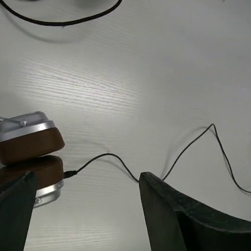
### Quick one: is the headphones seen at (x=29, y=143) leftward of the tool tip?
yes

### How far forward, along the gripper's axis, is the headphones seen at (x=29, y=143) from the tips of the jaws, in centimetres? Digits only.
8.1

